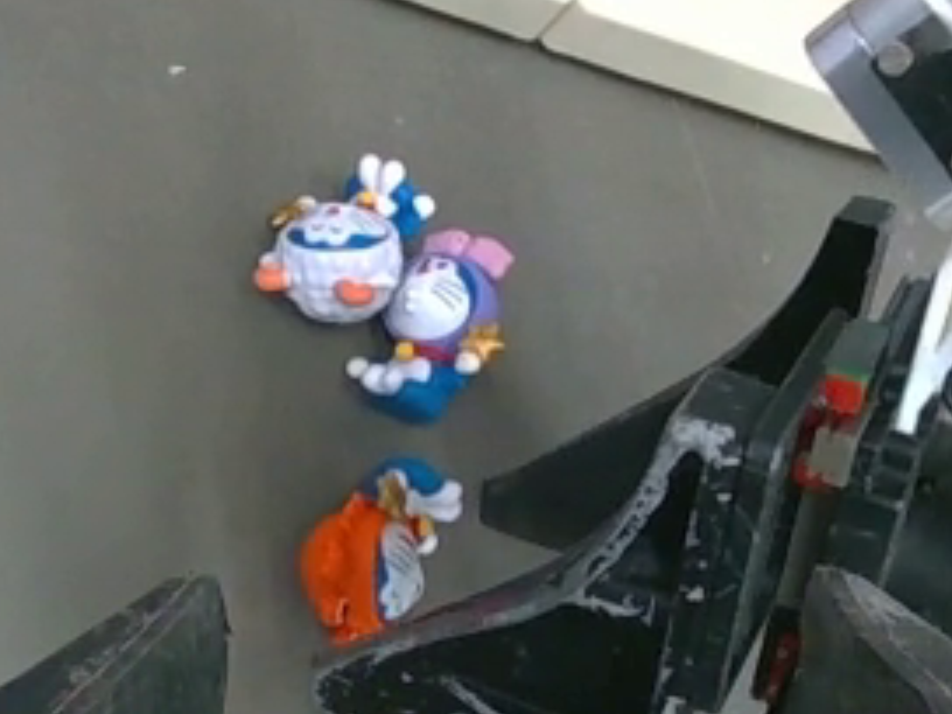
Q: Do you know how wide the small orange toy at (362, 554) is (m)?
A: 0.026
Q: Need depth of the small orange toy at (362, 554) from the camera. Use m.
A: 0.304
Q: What's the z-distance of the purple-headed toy at (439, 316) from the camera (m)?
A: 0.337
